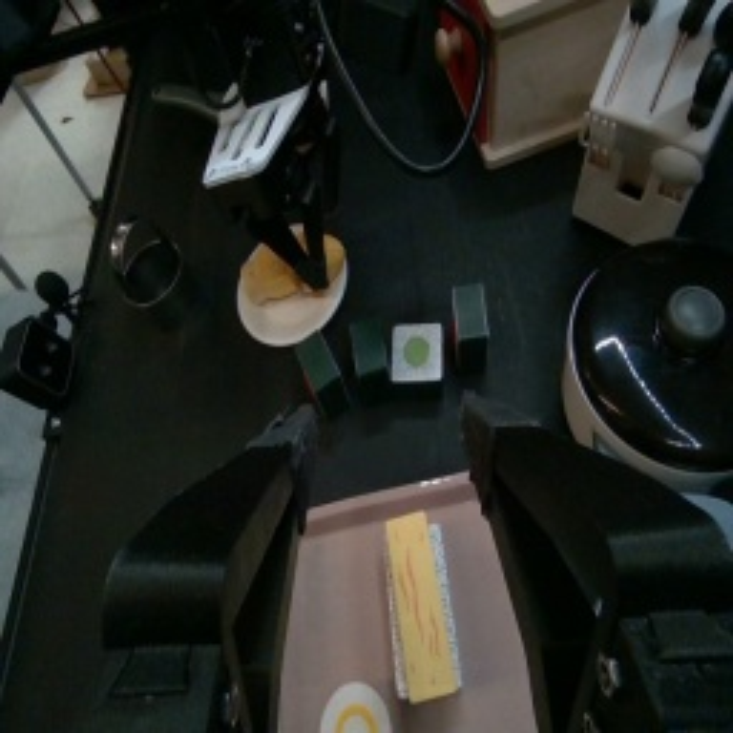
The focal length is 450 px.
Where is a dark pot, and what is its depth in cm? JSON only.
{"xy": [674, 330], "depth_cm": 23.5}
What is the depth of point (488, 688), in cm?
25.7
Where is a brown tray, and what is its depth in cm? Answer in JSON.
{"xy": [330, 617], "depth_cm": 28.6}
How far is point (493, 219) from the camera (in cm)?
39.4
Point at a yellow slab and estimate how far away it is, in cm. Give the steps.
Pixel: (425, 608)
Edge pixels: (389, 610), (449, 605)
Size in the image = sqrt((449 - 389)^2 + (610 - 605)^2) = 60 px
Actual size ≈ 3.3 cm
Depth = focal length * actual size / size in the image = 450 * 3.3 / 60 = 24.8 cm
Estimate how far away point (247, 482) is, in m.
0.096
